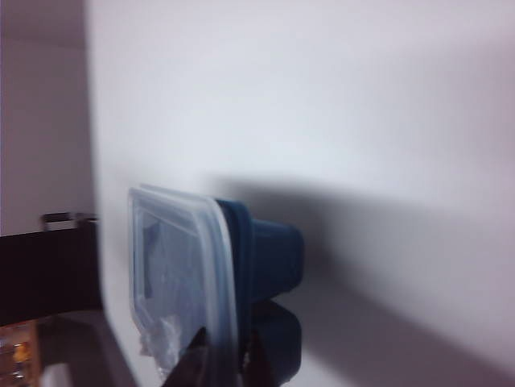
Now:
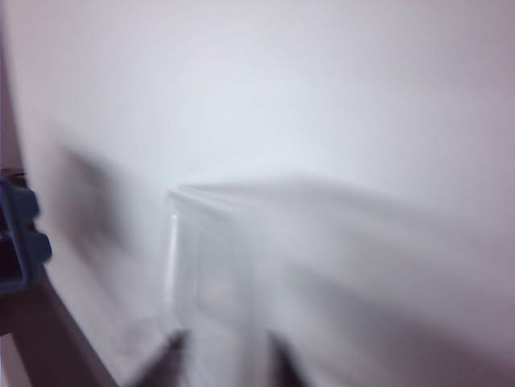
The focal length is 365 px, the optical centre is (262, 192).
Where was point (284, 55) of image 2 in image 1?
[342, 87]
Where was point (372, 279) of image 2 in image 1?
[421, 303]
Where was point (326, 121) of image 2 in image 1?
[378, 144]
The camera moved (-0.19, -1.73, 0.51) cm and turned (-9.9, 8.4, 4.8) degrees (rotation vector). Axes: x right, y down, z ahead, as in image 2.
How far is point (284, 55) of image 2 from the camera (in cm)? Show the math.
Match in image 1: (342, 87)
Lens distortion: small
With the camera's turn undone = (342, 87) rotated by (9.9, -8.4, -4.8) degrees = (279, 13)
Disparity in y = 13 - 55 = -42 px
Pixels from centre = 13 - 192 = -179 px
Depth = (focal length · move down - pixels from centre · move ahead) / disparity = (365 · (-1.73) - (-179) · 0.51) / (-42) = (-631.45 - (-91.29)) / (-42) = -540.16 / (-42) = 12.9 cm
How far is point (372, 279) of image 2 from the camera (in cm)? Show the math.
Match in image 1: (421, 303)
Lens distortion: small
With the camera's turn undone = (421, 303) rotated by (9.9, -8.4, -4.8) degrees = (362, 223)
Disparity in y = 223 - 279 = -56 px
Pixels from centre = 223 - 192 = 31 px
Depth = (focal length · move down - pixels from centre · move ahead) / disparity = (365 · (-1.73) - 31 · 0.51) / (-56) = (-631.45 - 15.81) / (-56) = -647.26 / (-56) = 11.6 cm
